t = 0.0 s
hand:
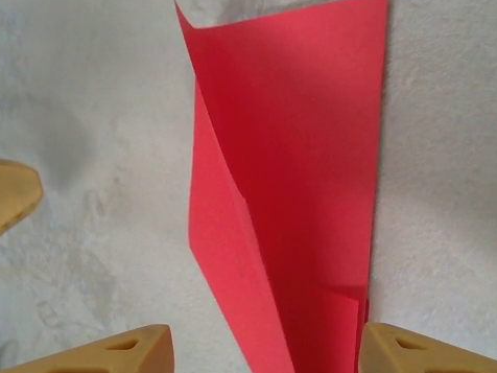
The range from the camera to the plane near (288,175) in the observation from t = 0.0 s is 15.8 centimeters.
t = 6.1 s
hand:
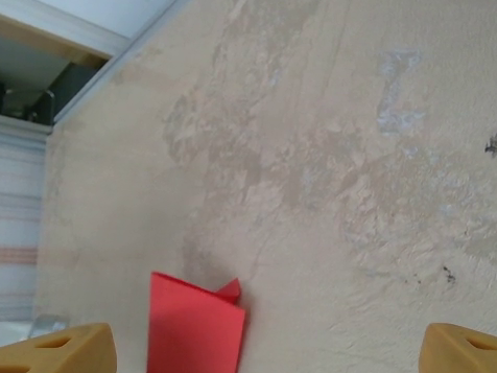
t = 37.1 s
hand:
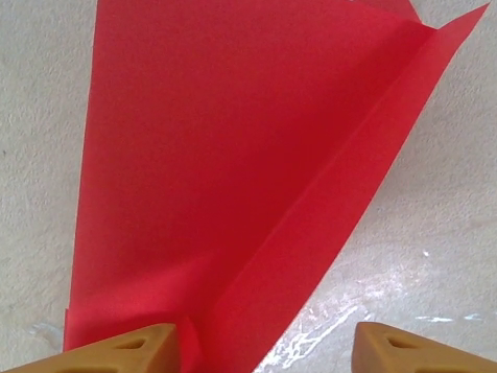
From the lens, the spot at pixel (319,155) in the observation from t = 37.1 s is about 12.1 centimeters away.
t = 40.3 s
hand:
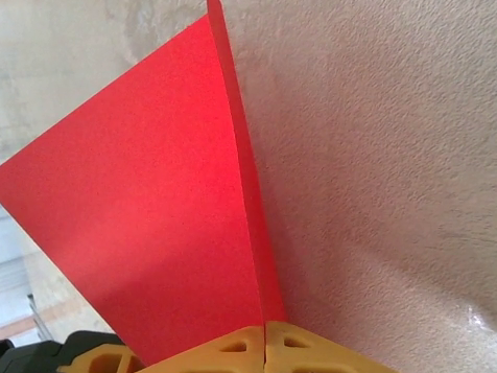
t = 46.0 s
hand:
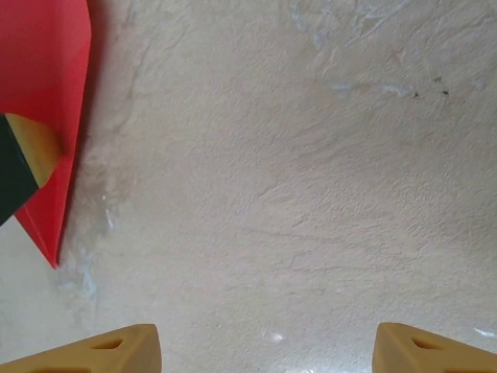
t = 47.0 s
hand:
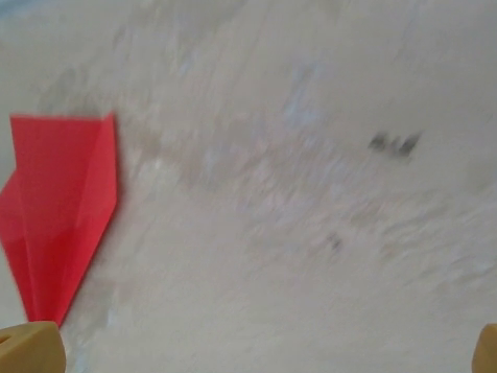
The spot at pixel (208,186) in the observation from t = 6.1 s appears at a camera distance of 39.2 centimeters.
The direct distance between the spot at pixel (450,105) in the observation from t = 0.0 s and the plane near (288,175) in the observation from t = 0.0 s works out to 6.2 centimeters.
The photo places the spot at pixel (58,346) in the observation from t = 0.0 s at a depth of 32.7 centimeters.
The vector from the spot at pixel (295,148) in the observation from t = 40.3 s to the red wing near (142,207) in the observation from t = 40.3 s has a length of 4.8 centimeters.
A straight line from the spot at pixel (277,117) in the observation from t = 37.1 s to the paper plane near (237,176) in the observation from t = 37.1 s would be 2.1 centimeters long.
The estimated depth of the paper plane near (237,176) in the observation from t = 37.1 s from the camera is 12.4 centimeters.
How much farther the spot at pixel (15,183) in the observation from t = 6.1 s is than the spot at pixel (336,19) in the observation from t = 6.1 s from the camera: 50.6 centimeters.
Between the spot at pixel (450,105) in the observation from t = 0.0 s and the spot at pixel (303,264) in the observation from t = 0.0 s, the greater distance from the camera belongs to the spot at pixel (303,264) in the observation from t = 0.0 s.
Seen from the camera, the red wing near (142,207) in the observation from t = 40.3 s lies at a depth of 12.3 centimeters.
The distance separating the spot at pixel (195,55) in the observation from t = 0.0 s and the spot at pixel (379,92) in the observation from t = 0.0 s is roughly 8.6 centimeters.
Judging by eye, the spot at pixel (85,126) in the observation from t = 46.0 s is 21.6 centimeters from the camera.
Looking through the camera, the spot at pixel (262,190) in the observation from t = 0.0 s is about 16.5 centimeters away.
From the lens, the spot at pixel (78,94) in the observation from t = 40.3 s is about 25.5 centimeters away.
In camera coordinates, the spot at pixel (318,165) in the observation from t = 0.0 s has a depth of 14.9 centimeters.
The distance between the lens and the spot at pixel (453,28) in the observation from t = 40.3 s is 7.9 centimeters.
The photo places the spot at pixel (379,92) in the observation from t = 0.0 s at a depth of 13.3 centimeters.
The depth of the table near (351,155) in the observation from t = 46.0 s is 13.2 centimeters.
